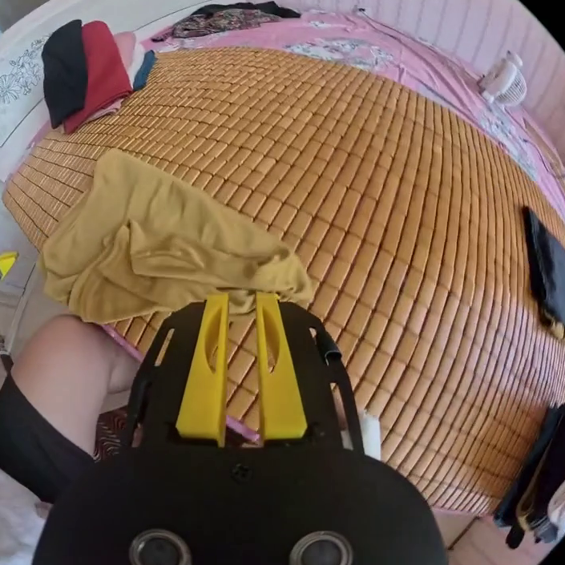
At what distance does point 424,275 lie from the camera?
0.300m

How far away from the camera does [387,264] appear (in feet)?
0.996

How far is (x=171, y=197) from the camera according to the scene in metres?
0.314

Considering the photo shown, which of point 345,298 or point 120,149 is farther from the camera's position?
point 120,149

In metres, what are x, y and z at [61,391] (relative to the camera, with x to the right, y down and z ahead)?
(-0.328, 0.166, 0.203)

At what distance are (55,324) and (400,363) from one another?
1.814ft

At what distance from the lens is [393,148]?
1.227ft

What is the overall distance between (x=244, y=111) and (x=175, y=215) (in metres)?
0.290

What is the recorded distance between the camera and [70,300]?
27.7 cm

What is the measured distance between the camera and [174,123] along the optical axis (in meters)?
0.389

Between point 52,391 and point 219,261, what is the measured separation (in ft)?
1.088

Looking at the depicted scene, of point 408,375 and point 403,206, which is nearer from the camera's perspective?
point 408,375

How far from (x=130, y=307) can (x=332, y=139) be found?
457 mm

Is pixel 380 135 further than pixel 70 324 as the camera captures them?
Yes

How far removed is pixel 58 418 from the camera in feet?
0.583

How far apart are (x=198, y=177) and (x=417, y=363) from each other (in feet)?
1.439

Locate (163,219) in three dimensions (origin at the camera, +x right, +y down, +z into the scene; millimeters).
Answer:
(-181, -101, 308)

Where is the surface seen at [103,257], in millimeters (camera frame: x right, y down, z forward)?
(-295, -46, 295)

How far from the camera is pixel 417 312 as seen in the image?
0.285m

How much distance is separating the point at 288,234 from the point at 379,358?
206 mm

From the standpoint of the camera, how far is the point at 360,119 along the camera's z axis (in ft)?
1.297
